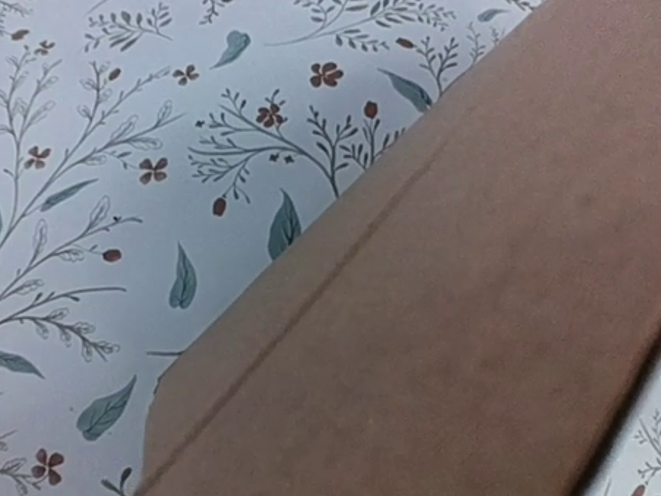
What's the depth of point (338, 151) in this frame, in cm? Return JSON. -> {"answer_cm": 21.6}
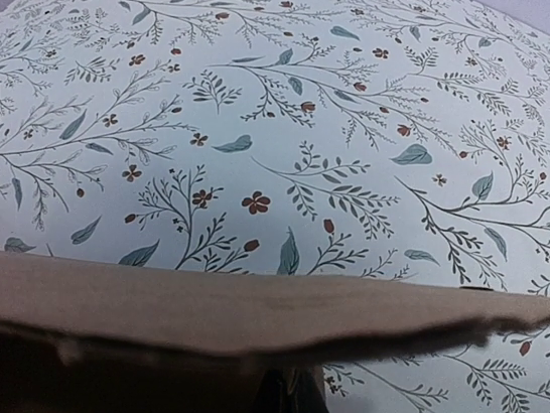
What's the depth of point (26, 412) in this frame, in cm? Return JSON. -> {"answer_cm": 15.5}
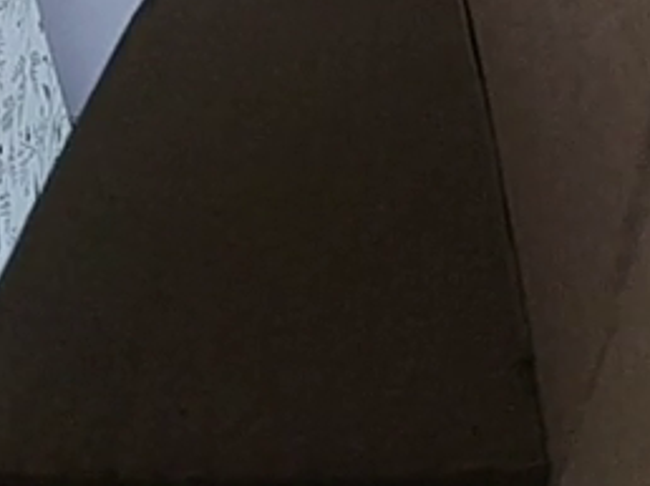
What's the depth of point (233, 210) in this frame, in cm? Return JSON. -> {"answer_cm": 8.6}
